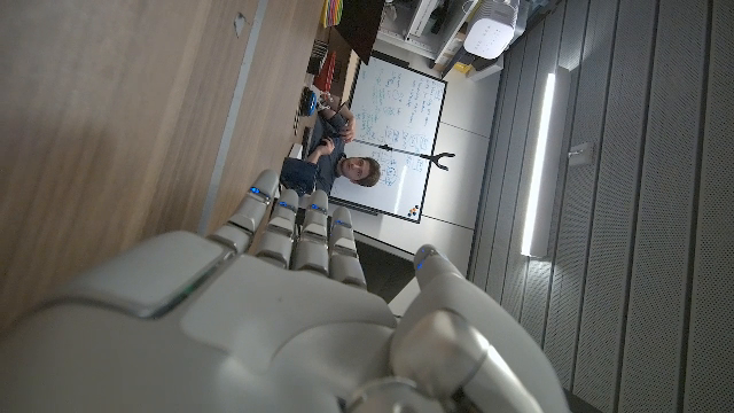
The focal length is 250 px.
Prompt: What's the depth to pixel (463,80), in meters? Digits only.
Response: 2.519

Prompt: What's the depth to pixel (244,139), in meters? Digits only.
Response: 0.278

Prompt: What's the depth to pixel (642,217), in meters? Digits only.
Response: 1.210

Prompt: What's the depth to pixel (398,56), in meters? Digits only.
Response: 2.386

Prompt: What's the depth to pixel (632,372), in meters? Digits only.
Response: 1.119

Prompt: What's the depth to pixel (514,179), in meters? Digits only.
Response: 2.092

